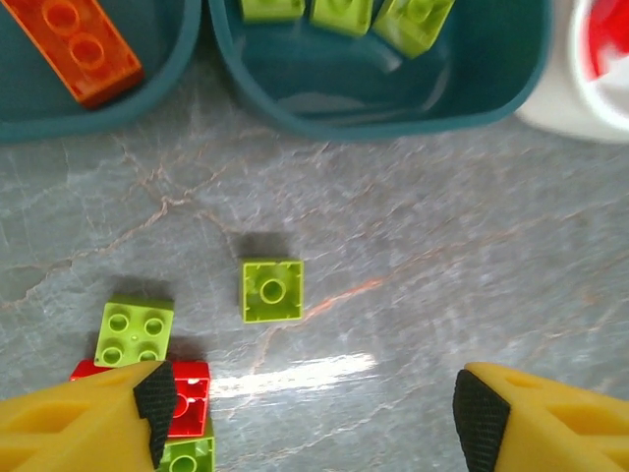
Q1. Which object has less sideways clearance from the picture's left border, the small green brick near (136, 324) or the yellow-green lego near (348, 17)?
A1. the small green brick

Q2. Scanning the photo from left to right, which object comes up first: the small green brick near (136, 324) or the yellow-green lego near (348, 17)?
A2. the small green brick

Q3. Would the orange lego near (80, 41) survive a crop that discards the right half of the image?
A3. yes

